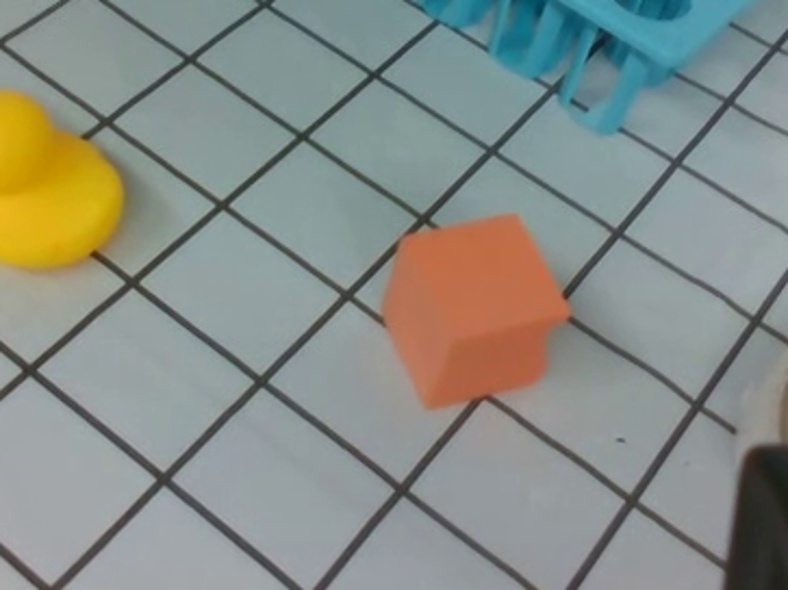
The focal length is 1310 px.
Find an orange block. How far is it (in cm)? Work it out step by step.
Pixel: (472, 306)
Endpoints: (390, 330), (556, 286)
Apparent size = sqrt((556 - 390)^2 + (330 - 286)^2) = 172 px
Physical size ≈ 4.9 cm
Depth = focal length * physical size / apparent size = 1310 * 4.9 / 172 = 37.3 cm
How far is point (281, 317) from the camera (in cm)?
37.6
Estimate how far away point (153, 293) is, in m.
0.375
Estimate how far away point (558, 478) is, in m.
0.354
